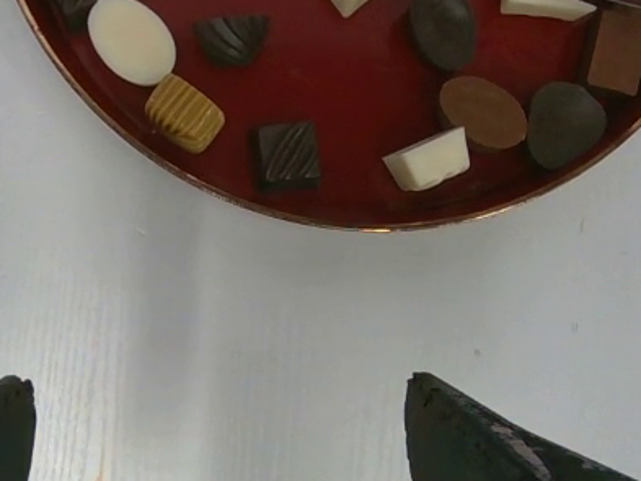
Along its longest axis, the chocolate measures 4cm.
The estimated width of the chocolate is 3cm.
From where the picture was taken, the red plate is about 27cm away.
